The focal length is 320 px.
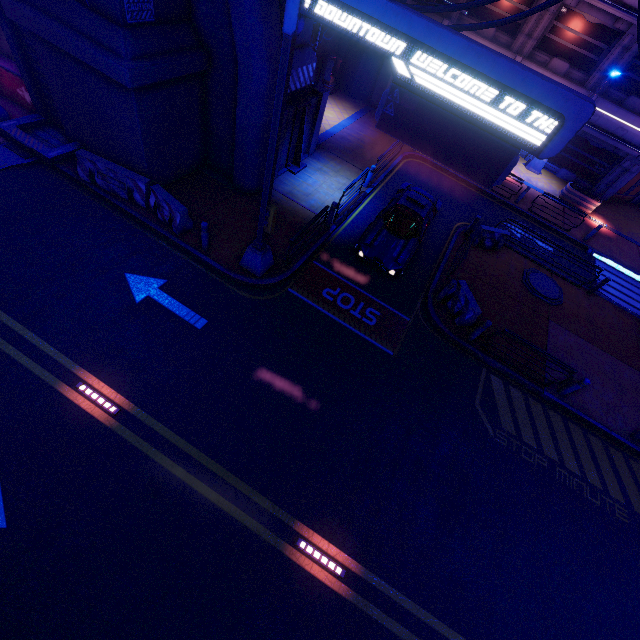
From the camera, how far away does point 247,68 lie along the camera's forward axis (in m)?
9.62

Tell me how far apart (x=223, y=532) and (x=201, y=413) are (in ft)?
8.66

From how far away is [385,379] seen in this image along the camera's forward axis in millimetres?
9930

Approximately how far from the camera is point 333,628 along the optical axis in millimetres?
6359

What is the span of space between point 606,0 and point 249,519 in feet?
94.5

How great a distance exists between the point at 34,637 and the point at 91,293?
7.26 m

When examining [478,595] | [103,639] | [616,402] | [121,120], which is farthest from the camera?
[616,402]

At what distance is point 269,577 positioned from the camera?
654 cm

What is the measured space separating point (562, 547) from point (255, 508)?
8.14m

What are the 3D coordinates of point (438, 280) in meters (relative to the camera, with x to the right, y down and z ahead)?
(4.82, -1.61, 13.01)

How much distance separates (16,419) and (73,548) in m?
3.02

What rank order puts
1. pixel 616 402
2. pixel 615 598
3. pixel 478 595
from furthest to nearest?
pixel 616 402 → pixel 615 598 → pixel 478 595

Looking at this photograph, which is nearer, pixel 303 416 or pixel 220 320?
pixel 303 416

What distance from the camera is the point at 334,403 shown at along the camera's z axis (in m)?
9.04

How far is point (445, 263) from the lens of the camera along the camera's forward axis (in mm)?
13773

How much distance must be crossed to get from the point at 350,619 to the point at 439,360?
7.32 meters

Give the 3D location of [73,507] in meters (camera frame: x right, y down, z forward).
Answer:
(-4.90, 3.73, 6.36)

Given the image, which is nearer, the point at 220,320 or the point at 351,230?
the point at 220,320

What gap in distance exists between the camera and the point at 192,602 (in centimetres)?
605

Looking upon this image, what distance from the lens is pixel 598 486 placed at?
9758 millimetres

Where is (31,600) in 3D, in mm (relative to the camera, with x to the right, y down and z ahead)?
(-4997, 4859, 5543)

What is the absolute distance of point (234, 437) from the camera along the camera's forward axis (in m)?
7.86

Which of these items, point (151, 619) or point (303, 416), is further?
point (303, 416)
